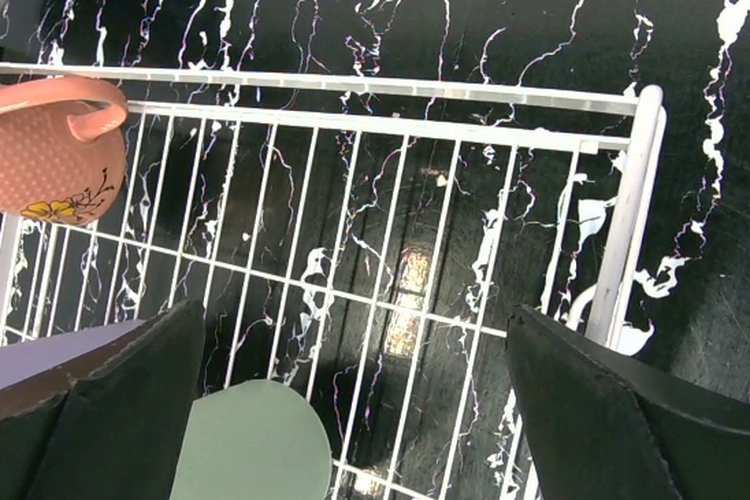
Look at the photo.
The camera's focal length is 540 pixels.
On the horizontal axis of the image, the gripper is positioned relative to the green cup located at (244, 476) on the right.
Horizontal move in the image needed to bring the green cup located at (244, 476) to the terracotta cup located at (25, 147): left.
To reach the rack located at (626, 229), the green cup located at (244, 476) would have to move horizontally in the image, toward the right.
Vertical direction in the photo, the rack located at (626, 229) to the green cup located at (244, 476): down.
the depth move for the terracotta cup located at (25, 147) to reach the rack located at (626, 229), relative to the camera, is closer
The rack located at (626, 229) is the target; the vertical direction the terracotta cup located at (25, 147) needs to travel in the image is down.
